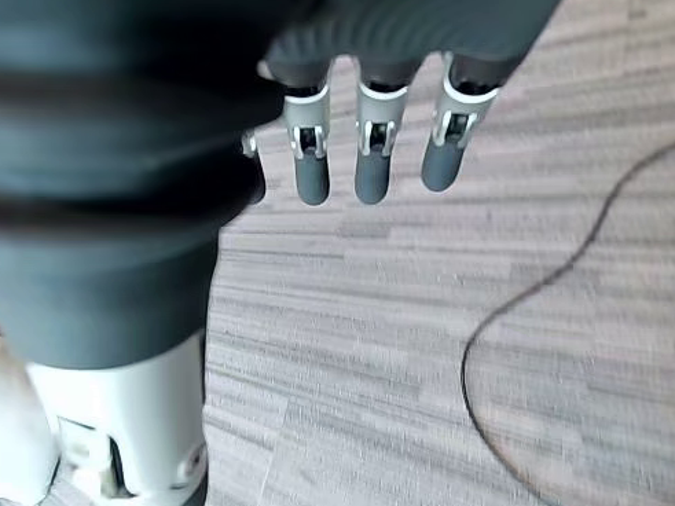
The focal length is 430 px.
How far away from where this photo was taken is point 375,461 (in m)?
0.650

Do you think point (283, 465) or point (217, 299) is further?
point (217, 299)

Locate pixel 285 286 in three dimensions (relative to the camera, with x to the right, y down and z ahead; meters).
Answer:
(-0.107, 0.069, 0.874)

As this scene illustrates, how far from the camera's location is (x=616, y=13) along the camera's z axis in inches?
30.91

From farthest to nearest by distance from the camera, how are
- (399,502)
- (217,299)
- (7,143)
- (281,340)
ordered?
(217,299)
(281,340)
(399,502)
(7,143)

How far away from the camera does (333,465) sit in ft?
2.218

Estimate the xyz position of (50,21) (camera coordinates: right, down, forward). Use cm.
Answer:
(-2.7, -2.1, 3.9)

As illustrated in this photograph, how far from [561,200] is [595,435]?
33.2 cm

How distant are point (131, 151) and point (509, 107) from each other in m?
0.854

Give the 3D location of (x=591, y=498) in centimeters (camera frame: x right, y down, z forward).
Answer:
(29.6, 28.8, 52.6)

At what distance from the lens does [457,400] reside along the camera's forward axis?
638mm

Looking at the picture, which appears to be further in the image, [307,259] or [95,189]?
[307,259]

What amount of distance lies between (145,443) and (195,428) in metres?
0.010

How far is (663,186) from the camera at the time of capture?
25.26 inches

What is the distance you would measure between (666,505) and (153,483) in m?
0.625

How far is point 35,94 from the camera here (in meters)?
0.041

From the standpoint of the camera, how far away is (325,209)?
0.911 meters

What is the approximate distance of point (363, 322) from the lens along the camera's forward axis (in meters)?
0.760

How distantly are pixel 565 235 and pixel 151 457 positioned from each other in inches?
27.75

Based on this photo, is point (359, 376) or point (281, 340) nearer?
point (359, 376)

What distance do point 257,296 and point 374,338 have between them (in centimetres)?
28.6

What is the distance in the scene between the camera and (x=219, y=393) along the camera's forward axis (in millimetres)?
839

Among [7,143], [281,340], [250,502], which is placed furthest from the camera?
[281,340]
